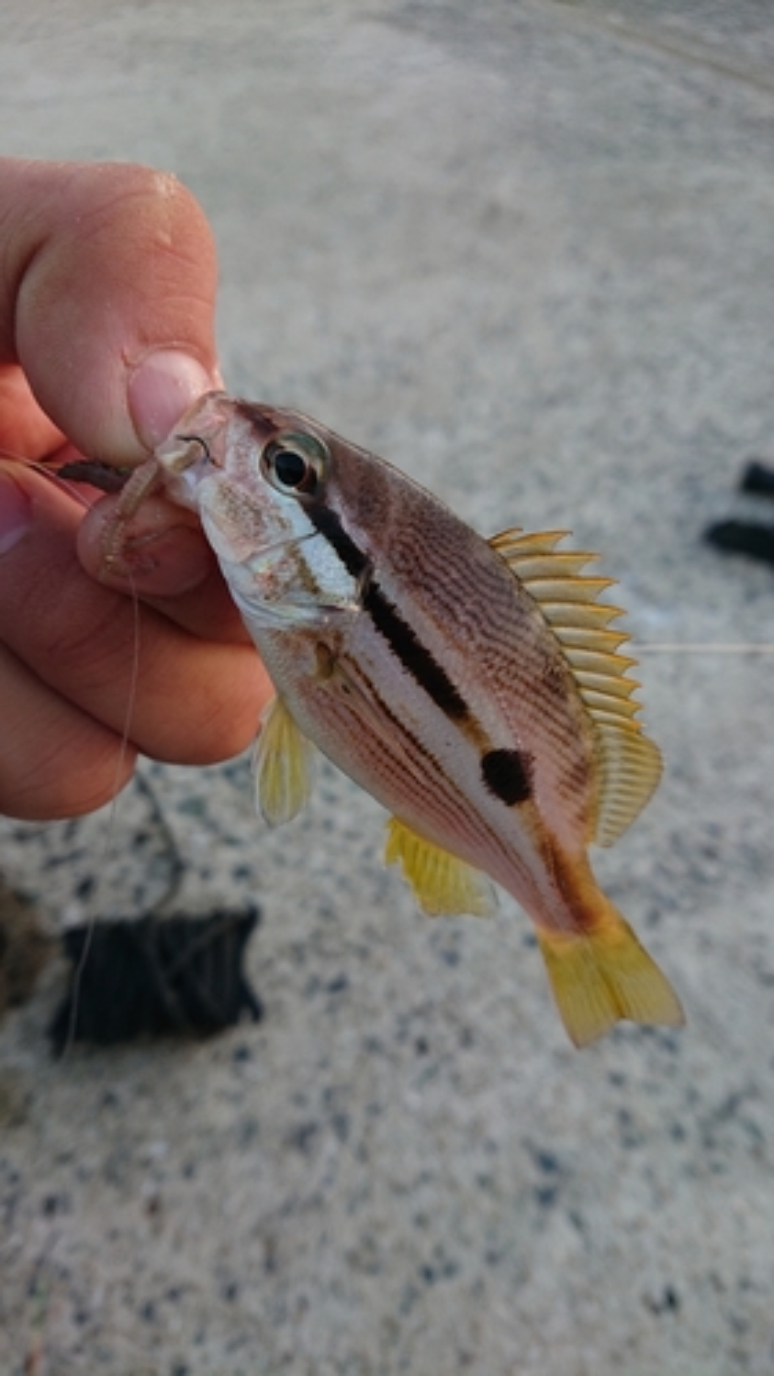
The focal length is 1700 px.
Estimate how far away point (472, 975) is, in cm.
76.3
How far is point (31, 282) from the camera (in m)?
0.585
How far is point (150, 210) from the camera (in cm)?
58.4
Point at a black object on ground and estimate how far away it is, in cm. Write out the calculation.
Location: (155, 978)
Opposite edges: (61, 1003), (243, 956)
Span in the image = √((243 - 61)² + (1003 - 956)²) = 188 px
Real span ≈ 8.0 cm
Distance = focal length × real span / span in the image = 1700 × 8.0 / 188 = 72.3 cm
